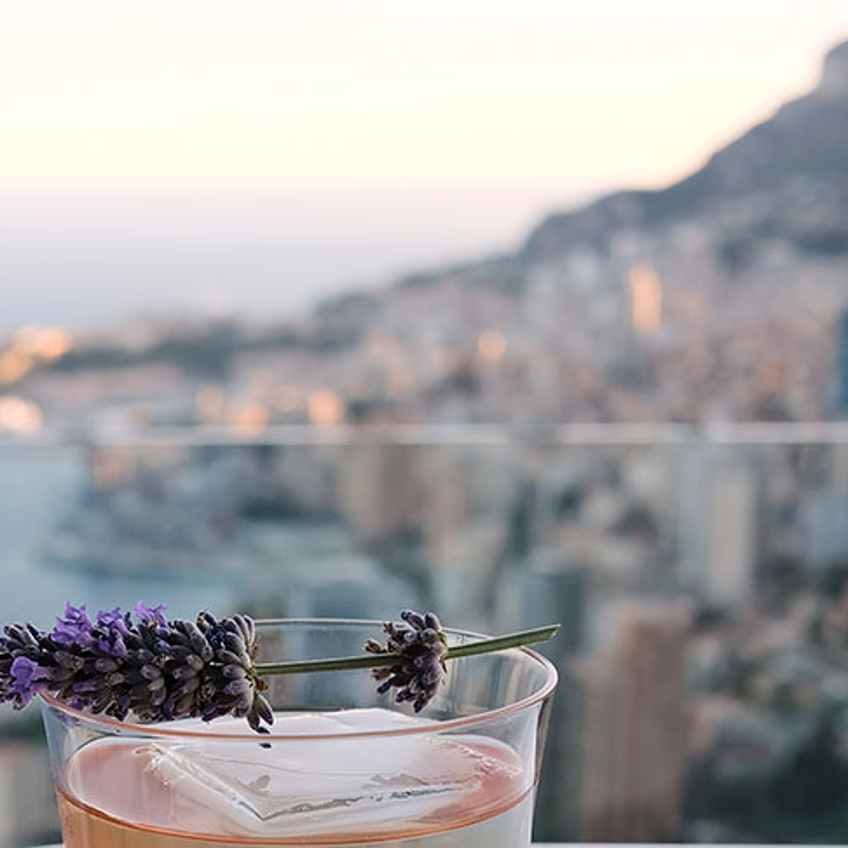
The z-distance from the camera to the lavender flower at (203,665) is 16.9 inches.
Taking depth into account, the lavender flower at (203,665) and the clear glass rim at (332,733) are 1.0 inches apart.
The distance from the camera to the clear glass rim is 16.5 inches.
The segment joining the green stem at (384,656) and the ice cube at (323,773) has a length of 1.1 inches.
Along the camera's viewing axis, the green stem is 17.4 inches out.
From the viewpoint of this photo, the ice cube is 16.8 inches away.
